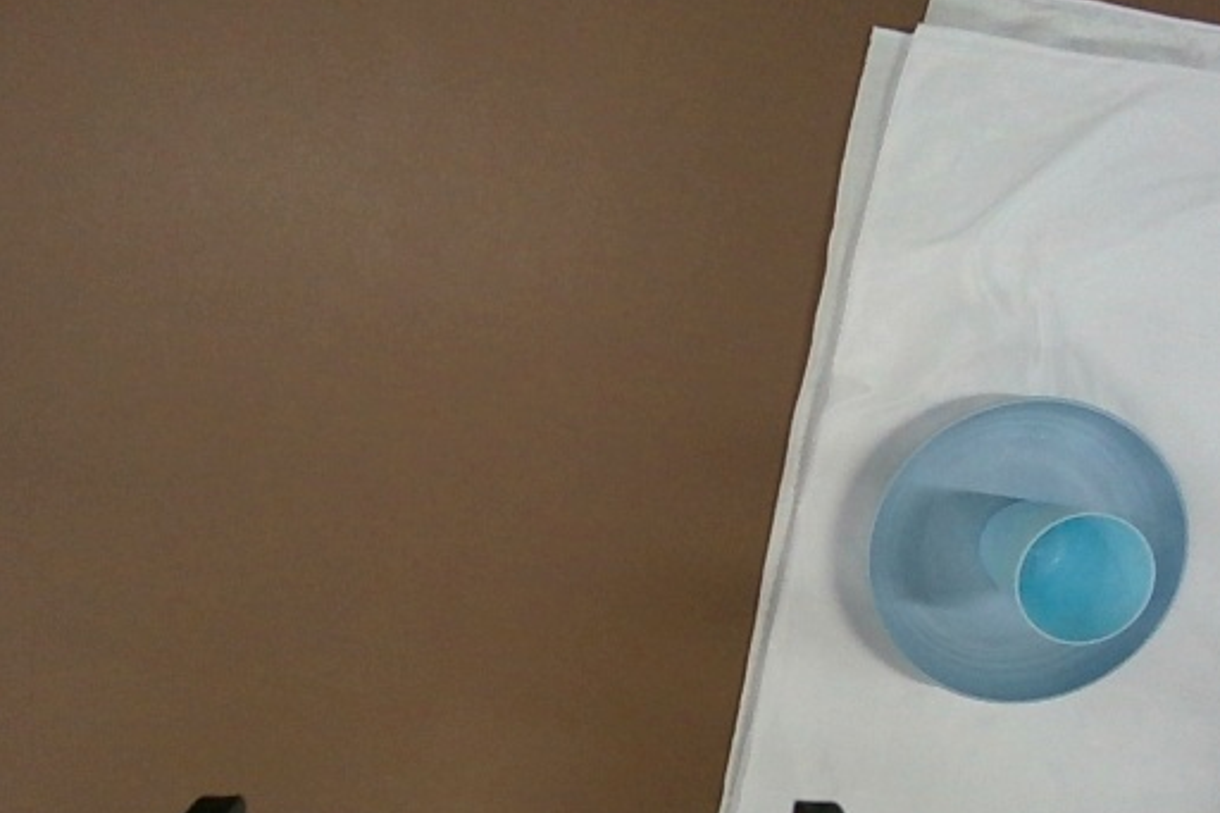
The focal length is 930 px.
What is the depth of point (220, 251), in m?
0.59
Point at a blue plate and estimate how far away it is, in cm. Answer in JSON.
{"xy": [1023, 449], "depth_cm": 57.9}
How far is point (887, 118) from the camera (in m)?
0.55
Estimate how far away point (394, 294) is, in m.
0.59
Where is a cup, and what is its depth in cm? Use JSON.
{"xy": [1080, 568], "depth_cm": 54.9}
